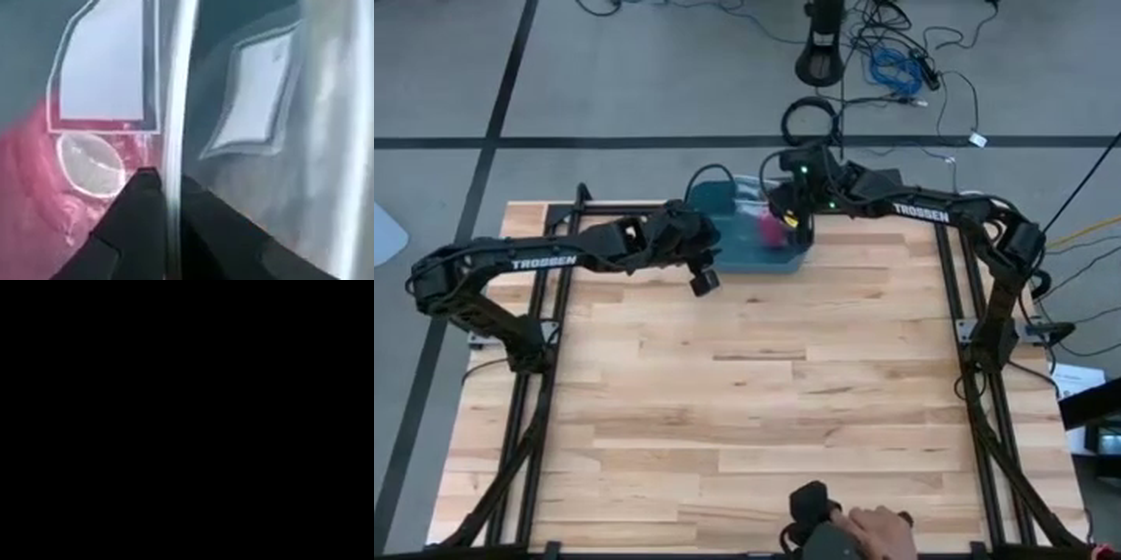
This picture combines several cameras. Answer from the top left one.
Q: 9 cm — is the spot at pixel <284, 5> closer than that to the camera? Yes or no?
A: no
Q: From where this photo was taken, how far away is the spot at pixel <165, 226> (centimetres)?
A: I'd say 8.4 cm.
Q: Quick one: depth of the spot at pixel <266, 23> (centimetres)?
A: Its depth is about 20.4 cm.
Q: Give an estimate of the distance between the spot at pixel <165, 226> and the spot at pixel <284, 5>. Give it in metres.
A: Straight line: 0.138 m.
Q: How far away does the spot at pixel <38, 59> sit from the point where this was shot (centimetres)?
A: 24.5 cm.
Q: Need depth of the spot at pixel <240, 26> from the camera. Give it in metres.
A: Estimated at 0.216 m.
